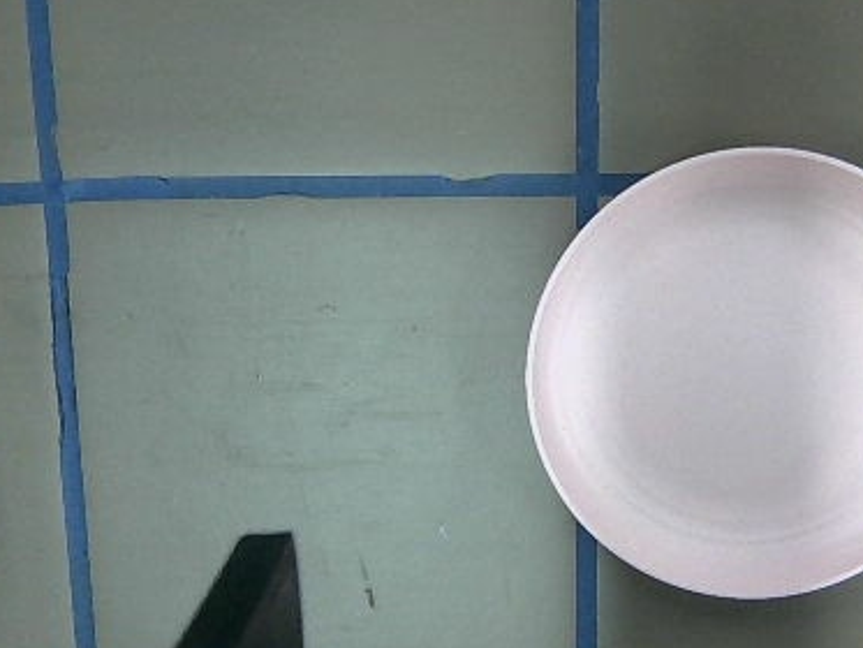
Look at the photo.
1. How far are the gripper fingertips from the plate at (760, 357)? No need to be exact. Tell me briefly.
Distance from the fingertips to the plate: 0.33 m.
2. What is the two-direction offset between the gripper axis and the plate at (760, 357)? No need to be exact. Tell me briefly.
You'd move 0.08 m to the right and 0.05 m down.
